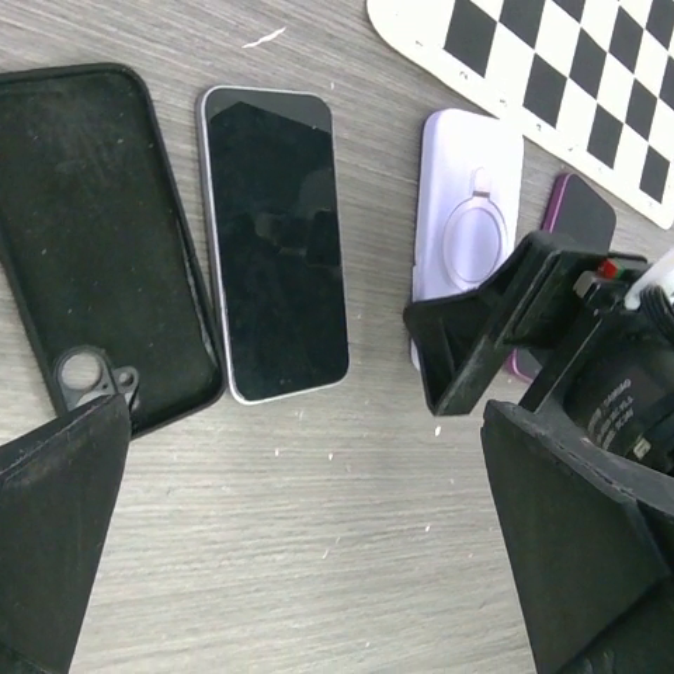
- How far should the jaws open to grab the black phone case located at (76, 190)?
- Around 0.076 meters
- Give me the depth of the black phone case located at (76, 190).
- Around 0.245 meters
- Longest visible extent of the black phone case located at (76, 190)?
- Around 0.153 meters
